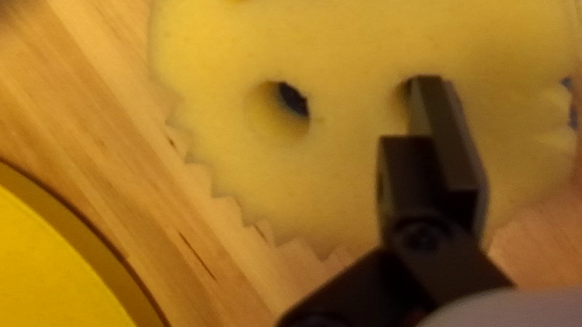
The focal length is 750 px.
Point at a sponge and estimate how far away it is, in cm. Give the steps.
Pixel: (289, 60)
Opposite edges: (161, 81), (575, 9)
Size in pixels = √((575 - 161)² + (81 - 9)²) = 420 px
True size ≈ 9.9 cm
Distance = focal length × true size / size in pixels = 750 × 9.9 / 420 = 17.7 cm
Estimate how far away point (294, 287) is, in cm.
24.5
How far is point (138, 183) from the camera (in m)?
0.254
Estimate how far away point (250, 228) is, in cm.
24.4
